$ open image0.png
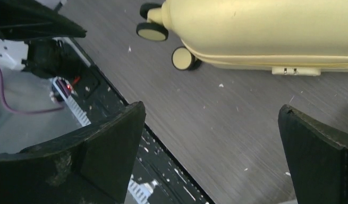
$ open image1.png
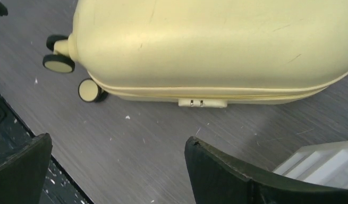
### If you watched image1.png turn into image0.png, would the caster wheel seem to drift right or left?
right

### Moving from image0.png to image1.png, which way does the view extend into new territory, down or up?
up

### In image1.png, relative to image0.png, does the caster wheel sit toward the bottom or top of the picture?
bottom

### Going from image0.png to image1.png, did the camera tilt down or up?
up

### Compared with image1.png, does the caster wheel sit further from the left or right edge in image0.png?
left

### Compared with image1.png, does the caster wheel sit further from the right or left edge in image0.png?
left

